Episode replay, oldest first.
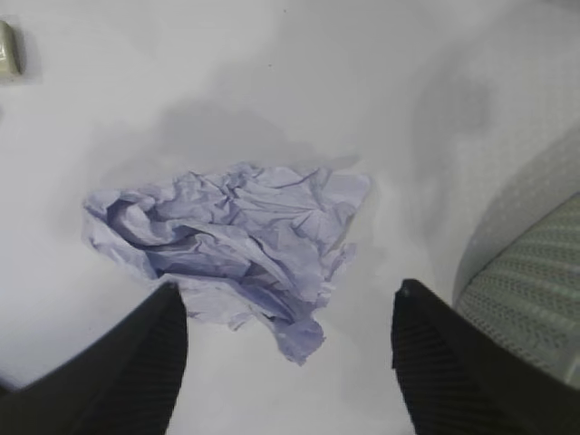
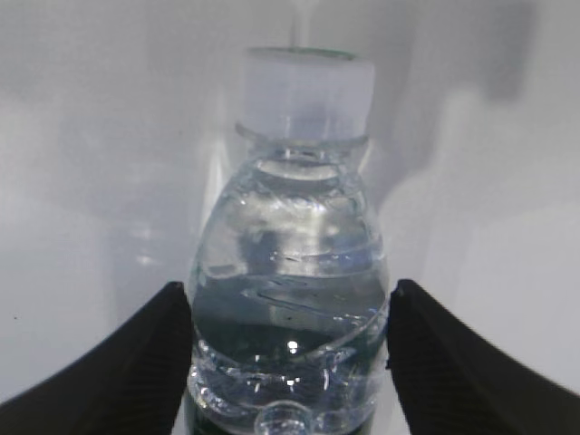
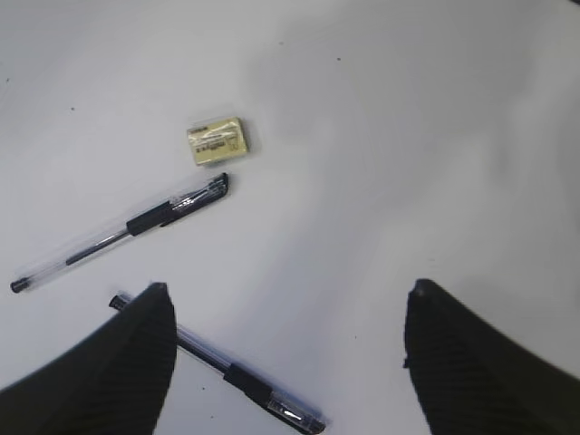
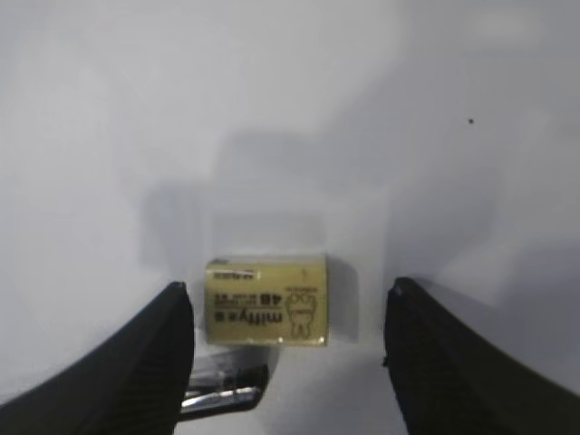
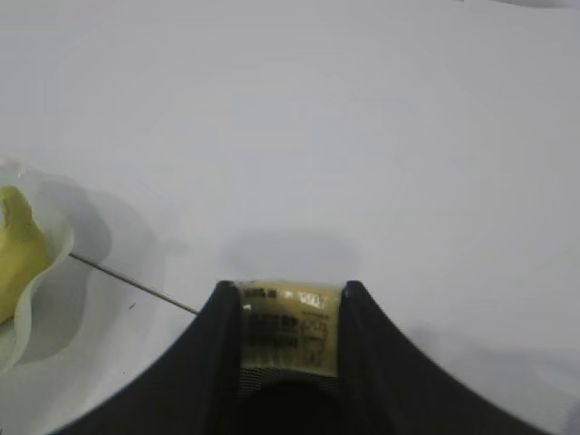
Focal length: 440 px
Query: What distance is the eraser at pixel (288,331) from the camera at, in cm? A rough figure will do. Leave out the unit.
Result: 11
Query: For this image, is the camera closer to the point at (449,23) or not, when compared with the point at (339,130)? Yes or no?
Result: No
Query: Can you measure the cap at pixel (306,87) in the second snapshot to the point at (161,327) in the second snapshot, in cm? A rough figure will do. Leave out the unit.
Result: 8
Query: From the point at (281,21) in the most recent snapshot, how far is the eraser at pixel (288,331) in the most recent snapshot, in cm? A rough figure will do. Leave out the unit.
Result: 53
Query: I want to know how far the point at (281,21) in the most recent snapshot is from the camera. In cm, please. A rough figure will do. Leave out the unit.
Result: 58
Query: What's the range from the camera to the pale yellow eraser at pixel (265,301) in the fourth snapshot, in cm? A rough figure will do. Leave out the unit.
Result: 11
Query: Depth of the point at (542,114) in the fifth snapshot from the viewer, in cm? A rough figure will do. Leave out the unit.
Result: 43
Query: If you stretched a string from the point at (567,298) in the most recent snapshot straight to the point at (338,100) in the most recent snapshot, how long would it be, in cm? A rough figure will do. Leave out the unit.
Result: 27
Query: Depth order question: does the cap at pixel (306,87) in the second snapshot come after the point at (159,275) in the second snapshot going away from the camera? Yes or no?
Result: No
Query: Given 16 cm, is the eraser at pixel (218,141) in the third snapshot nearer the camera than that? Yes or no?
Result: No
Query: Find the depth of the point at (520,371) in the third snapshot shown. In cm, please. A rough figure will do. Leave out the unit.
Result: 7
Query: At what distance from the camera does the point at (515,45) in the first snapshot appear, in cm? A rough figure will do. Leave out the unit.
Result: 24
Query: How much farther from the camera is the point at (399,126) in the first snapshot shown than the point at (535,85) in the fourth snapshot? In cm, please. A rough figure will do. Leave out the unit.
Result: 12
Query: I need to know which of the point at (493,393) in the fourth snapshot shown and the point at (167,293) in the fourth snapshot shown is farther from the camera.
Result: point at (167,293) in the fourth snapshot shown
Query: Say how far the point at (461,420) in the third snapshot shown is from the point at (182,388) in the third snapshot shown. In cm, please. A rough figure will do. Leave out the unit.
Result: 23
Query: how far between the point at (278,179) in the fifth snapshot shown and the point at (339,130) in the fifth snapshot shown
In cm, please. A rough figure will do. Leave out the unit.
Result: 9
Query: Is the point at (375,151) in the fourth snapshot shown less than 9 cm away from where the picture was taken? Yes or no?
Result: No
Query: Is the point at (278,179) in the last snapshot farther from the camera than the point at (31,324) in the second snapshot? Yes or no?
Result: Yes
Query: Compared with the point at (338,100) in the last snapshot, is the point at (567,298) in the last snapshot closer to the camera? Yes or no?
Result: Yes
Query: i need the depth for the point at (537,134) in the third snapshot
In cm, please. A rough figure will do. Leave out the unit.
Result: 26
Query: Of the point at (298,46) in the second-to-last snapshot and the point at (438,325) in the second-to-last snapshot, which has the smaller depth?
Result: point at (438,325) in the second-to-last snapshot
